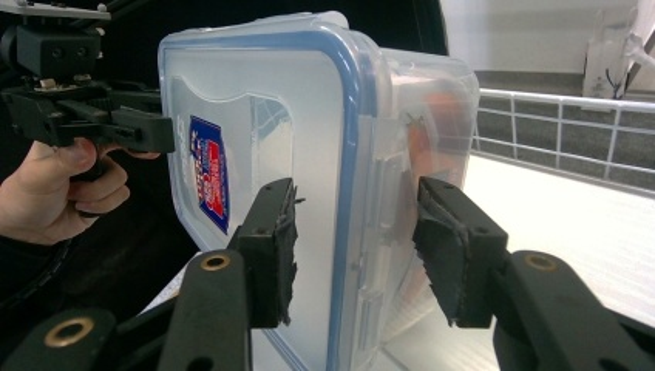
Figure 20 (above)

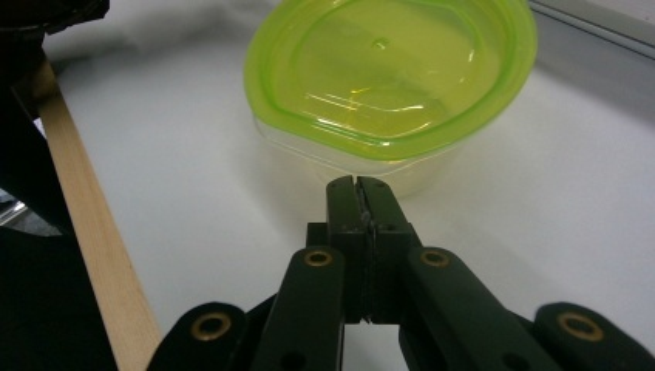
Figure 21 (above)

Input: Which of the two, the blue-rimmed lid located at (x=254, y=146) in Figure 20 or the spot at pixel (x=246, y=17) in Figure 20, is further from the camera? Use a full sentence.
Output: Between the blue-rimmed lid located at (x=254, y=146) in Figure 20 and the spot at pixel (x=246, y=17) in Figure 20, the one lying at greater depth is the spot at pixel (x=246, y=17) in Figure 20.
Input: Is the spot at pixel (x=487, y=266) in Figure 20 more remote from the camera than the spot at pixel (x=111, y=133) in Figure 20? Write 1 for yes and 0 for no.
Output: 0
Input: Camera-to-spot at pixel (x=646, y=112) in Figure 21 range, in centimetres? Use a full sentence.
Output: Seen from the camera, the spot at pixel (x=646, y=112) in Figure 21 lies at a depth of 16 cm.
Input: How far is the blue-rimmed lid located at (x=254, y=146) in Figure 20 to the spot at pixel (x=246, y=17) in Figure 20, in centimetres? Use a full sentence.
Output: Measured in 3D, the distance from the blue-rimmed lid located at (x=254, y=146) in Figure 20 to the spot at pixel (x=246, y=17) in Figure 20 is 124 cm.
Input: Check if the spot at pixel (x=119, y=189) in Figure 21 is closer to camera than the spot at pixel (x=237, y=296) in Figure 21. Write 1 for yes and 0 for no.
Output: 0
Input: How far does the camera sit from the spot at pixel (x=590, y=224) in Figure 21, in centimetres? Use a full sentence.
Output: Along the camera's viewing axis, the spot at pixel (x=590, y=224) in Figure 21 is 14 cm out.
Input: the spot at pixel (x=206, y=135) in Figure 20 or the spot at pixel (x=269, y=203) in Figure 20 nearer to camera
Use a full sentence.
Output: Between the spot at pixel (x=206, y=135) in Figure 20 and the spot at pixel (x=269, y=203) in Figure 20, the one that comes first in depth is the spot at pixel (x=269, y=203) in Figure 20.
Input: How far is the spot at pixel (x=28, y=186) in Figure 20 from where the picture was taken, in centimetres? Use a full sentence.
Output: The spot at pixel (x=28, y=186) in Figure 20 lies at roughly 27 cm from the camera.
